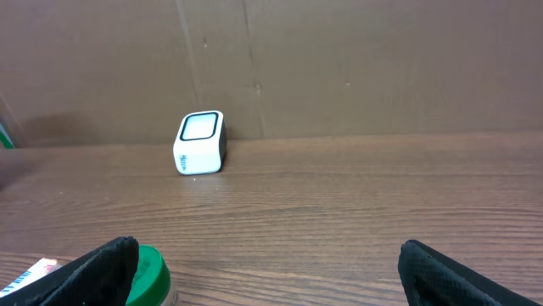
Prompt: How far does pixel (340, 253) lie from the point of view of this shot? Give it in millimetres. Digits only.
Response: 322

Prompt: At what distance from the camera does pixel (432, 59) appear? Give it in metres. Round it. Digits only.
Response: 0.51

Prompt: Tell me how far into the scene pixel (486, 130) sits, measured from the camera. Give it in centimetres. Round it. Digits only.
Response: 55

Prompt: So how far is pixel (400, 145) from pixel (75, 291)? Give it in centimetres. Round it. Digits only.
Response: 57

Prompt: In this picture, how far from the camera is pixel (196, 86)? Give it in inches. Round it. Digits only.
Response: 25

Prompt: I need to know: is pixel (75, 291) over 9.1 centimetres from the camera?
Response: no

